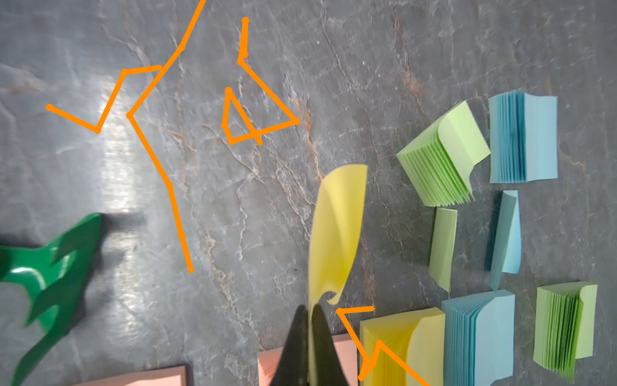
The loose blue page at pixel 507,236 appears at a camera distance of 23 cm.
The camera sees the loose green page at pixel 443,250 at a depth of 21 cm.
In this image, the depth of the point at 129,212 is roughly 14 cm.
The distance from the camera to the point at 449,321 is 21 cm.
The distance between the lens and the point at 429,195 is 19 cm.
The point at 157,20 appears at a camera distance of 14 cm.
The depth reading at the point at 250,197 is 16 cm.
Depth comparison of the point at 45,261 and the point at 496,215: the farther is the point at 496,215.
